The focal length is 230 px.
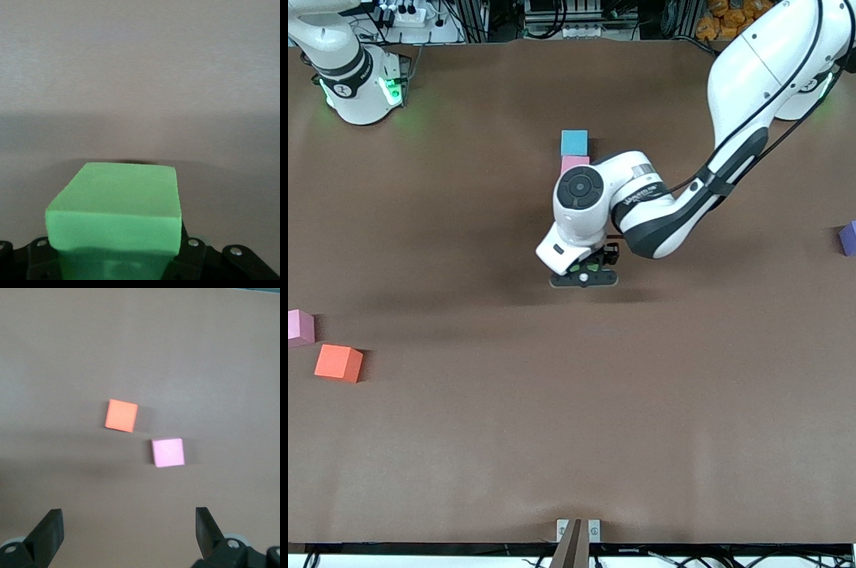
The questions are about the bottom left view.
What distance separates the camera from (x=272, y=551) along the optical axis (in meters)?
0.096

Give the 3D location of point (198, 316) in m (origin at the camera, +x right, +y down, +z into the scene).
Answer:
(0.142, -0.269, 0.541)

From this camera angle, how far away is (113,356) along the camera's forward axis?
54.6 cm

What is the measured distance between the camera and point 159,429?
0.555m

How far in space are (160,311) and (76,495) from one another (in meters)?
0.494

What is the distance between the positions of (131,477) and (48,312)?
1.467ft

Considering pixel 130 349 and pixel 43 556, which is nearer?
pixel 43 556

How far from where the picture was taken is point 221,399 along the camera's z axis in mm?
552

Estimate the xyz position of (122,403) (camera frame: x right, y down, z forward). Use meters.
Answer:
(-0.037, -0.052, 0.490)

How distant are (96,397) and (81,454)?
0.478 ft

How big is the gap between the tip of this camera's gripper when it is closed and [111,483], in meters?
0.412

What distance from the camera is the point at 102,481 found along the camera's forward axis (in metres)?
0.563

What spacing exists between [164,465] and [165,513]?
0.497 feet

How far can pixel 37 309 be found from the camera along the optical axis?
1.771 feet

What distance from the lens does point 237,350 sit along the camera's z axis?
545 mm

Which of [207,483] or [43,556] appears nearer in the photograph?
[43,556]

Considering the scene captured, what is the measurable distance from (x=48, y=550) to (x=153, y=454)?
43.9 cm

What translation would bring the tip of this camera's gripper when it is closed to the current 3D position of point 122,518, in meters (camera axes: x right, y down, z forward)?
(-0.036, 0.169, 0.404)

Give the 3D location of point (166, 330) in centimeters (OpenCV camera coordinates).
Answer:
(6.4, -23.6, 54.3)

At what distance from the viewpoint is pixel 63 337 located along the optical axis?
21.39 inches

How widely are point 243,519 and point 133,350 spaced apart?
50.8 cm

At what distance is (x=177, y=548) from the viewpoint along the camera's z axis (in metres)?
0.573

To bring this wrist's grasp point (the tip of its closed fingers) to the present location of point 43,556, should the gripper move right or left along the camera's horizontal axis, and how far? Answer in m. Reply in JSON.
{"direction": "left", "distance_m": 0.044}

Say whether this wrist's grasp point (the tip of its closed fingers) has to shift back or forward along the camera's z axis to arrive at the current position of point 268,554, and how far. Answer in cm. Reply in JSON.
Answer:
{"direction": "back", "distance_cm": 6.7}

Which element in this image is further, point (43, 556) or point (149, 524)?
point (149, 524)
